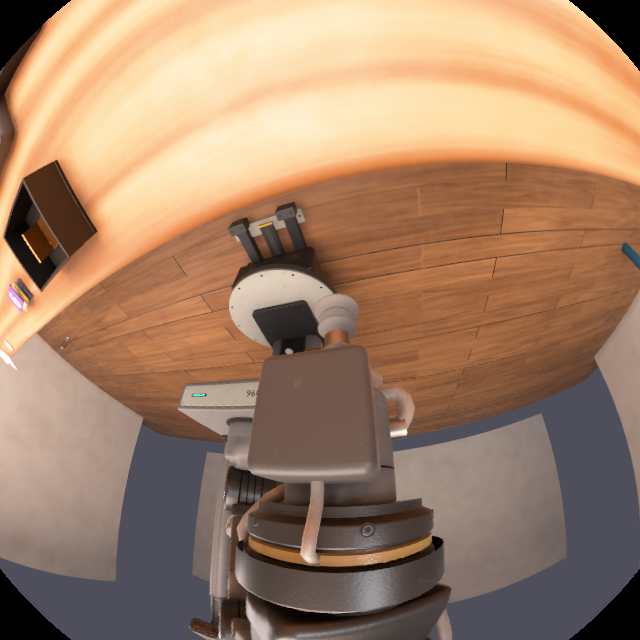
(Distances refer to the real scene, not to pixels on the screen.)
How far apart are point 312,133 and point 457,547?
4837 millimetres

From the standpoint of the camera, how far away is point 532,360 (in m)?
1.642

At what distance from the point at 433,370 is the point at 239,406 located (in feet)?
5.208

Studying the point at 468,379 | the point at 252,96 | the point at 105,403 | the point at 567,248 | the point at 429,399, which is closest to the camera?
the point at 252,96

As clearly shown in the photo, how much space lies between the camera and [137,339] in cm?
149.8

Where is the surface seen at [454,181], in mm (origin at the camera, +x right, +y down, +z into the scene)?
(506, -521, 719)

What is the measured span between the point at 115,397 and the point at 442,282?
424.1 centimetres

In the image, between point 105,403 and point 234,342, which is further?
point 105,403

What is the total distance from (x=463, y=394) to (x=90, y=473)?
4870 mm

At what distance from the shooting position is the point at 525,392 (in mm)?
2195

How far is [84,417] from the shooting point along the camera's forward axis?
2094mm

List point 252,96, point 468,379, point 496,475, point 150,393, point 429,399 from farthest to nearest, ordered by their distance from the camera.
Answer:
point 496,475 → point 150,393 → point 429,399 → point 468,379 → point 252,96

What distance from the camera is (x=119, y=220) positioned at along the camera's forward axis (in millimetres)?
131

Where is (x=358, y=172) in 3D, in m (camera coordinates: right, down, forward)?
(0.022, -0.085, 0.123)

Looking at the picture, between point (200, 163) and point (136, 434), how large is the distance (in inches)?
179.27

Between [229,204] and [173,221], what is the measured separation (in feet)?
0.146

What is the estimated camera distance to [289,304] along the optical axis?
2.805ft

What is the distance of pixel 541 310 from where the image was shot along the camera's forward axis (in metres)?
1.181

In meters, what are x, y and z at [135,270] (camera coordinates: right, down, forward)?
(-0.995, -0.267, 1.038)

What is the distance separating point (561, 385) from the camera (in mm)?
2220

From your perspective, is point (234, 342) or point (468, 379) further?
point (468, 379)

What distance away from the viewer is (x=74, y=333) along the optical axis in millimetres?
1509

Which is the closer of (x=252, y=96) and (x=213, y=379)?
(x=252, y=96)
